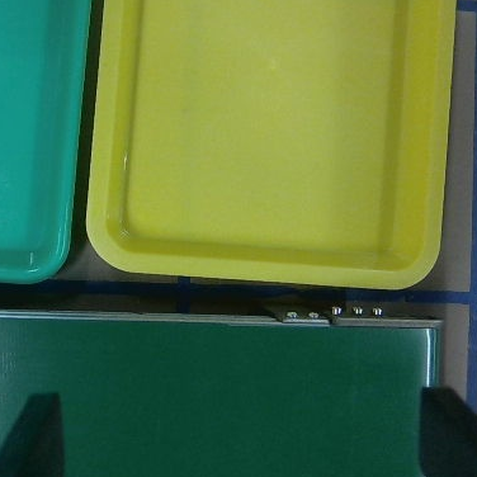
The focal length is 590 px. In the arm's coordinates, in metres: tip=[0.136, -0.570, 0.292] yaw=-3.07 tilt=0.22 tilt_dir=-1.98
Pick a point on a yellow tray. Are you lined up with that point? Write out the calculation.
Yellow tray: at (273, 78)
Spot straight below the gripper: (177, 309)
Error right in the image: about 0.082 m
Error up in the image: about 0.171 m
Image right, in the arm's axes = (cos(yaw), sin(yaw)) = (cos(-3.07), sin(-3.07)) = (-0.997, -0.072)
Image up, in the arm's axes = (-sin(yaw), cos(yaw)) = (0.072, -0.997)
Move = error right * image right + error up * image up = 0.082 * (-0.997, -0.072) + 0.171 * (0.072, -0.997) = (-0.069, -0.176) m
Goal = tip + move = (0.136, -0.570) + (-0.069, -0.176) = (0.067, -0.746) m
Distance to move = sqrt((-0.069)^2 + (-0.176)^2) = 0.189 m
Lined up (within 0.02 m)? 0.189 >= 0.02, so no
